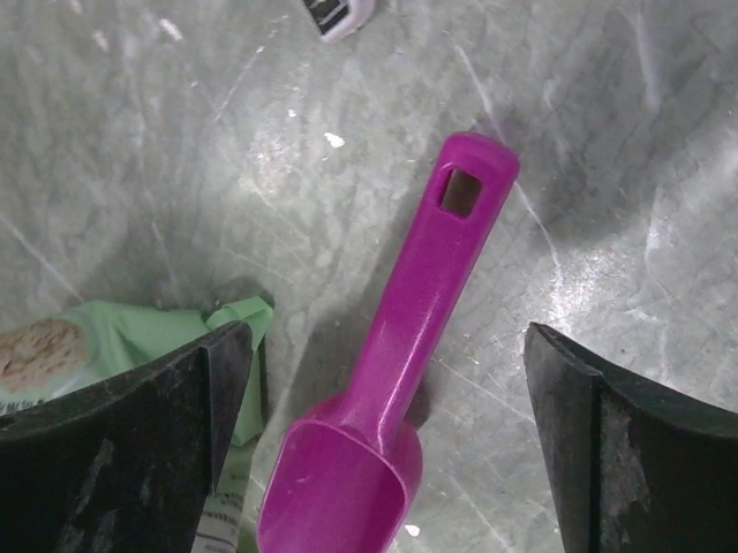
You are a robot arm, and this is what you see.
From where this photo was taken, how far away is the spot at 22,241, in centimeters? about 26.5 centimeters
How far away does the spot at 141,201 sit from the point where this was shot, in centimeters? about 22.1 centimeters
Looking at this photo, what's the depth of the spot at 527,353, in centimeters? about 14.3 centimeters
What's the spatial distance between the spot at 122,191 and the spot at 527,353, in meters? about 0.180 meters
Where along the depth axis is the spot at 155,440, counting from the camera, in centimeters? about 9.9 centimeters
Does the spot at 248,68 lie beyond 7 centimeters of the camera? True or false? true
